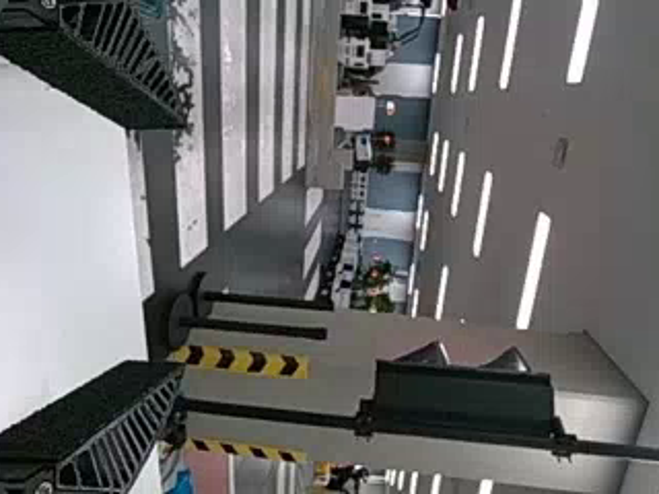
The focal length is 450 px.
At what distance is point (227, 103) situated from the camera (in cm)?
317.3

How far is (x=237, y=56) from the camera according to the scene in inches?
128.75

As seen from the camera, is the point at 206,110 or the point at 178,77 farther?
the point at 206,110

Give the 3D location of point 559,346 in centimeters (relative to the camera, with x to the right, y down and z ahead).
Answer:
(153.0, 66.5, 290.7)

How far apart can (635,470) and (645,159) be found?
1.799 m

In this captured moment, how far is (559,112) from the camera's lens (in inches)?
156.20

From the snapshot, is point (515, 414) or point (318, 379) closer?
point (515, 414)

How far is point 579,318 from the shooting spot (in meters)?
3.240

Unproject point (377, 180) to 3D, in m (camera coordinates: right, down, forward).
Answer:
(1.616, -2.226, 14.762)

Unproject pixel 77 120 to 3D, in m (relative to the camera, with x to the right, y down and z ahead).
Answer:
(-0.303, -0.153, 0.545)

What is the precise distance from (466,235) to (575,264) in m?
4.150

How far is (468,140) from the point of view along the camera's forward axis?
26.129 ft

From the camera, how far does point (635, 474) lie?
2424mm

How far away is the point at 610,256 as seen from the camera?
2.884 metres

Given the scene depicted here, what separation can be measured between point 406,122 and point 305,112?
8749 millimetres

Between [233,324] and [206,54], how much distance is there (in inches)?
64.26

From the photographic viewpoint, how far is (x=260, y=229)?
440.7cm

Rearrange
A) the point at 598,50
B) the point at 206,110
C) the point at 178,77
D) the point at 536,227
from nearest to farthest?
the point at 178,77, the point at 206,110, the point at 598,50, the point at 536,227

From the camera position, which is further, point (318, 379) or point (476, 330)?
point (476, 330)

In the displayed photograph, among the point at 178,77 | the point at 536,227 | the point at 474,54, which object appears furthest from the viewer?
the point at 474,54

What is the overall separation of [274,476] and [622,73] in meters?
6.231

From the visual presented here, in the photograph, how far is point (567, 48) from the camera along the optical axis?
389.0cm

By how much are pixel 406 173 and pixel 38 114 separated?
47.839 ft
